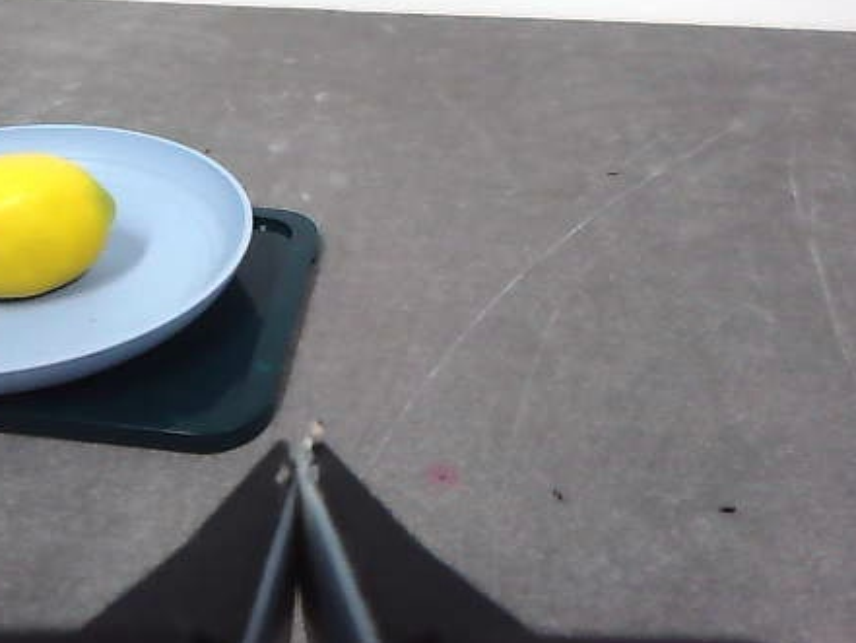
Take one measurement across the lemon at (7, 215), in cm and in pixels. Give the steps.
True size: about 5.7 cm
Opposite edges: (7, 154), (7, 298)
Size in pixels = 298 - 154 = 144 px
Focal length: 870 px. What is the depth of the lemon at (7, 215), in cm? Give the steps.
Depth = focal length * true size / size in pixels = 870 * 5.7 / 144 = 34.4 cm
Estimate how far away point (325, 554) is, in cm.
10.0
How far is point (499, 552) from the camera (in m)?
0.264
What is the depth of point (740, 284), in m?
0.388
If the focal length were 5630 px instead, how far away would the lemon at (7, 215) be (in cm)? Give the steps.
Depth = focal length * true size / size in pixels = 5630 * 5.7 / 144 = 222.9 cm
